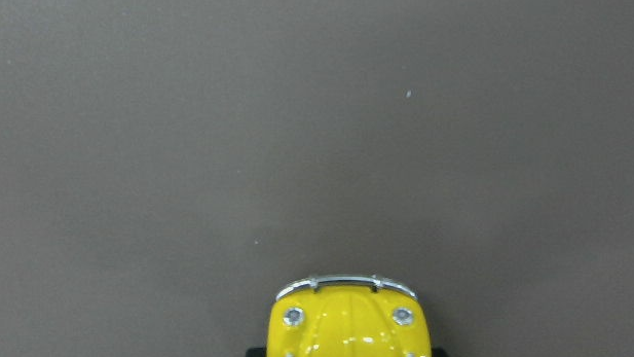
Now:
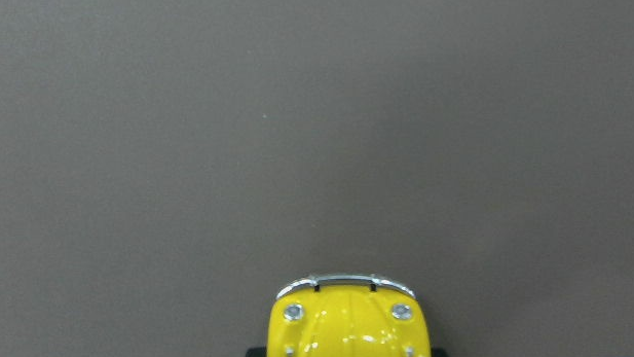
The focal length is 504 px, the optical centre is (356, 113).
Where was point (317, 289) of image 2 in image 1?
moved
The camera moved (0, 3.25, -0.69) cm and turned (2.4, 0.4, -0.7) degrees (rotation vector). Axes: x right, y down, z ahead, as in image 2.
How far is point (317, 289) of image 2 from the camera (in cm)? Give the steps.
Same point in image 1: it moved, so can't triangulate
Estimated depth ≈ 15.6 cm
